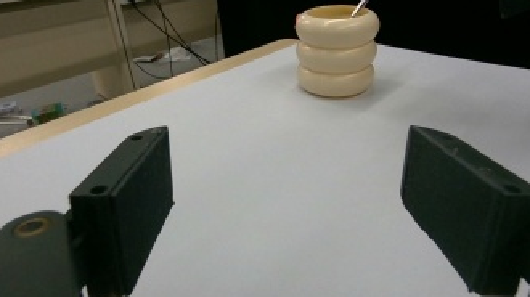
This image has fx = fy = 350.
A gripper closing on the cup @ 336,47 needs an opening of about 0.098 m.
